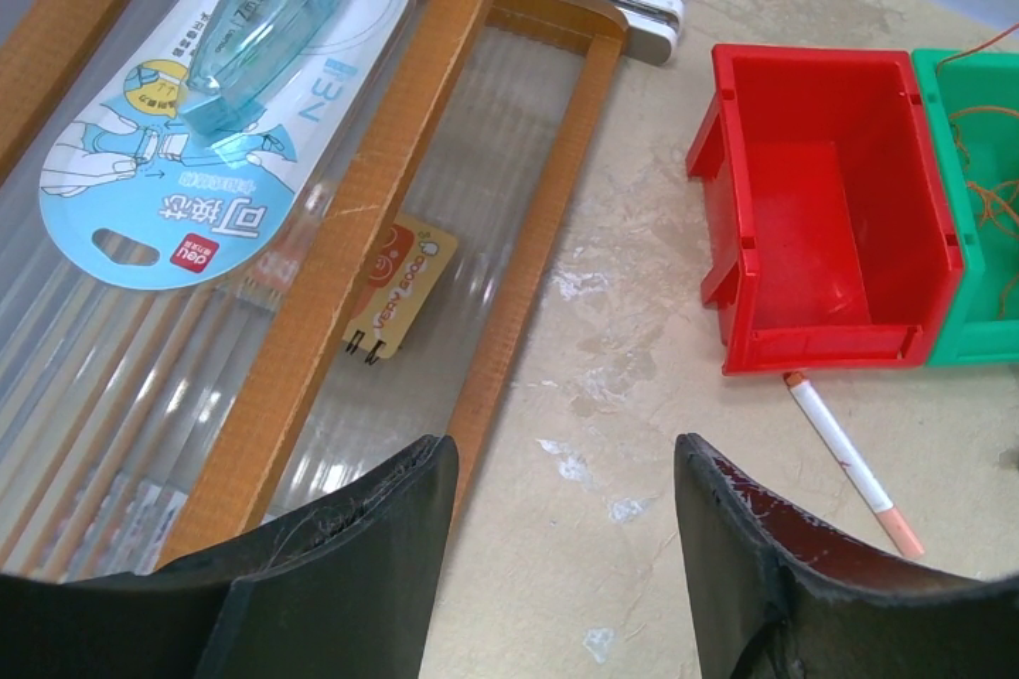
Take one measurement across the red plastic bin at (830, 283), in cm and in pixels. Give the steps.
True size: about 18.1 cm
Opposite edges: (817, 50), (830, 367)
Apparent size = sqrt((830 - 817)^2 + (367 - 50)^2) = 317 px
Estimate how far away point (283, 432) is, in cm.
18.5
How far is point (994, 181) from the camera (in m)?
0.425
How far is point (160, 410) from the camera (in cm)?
30.9
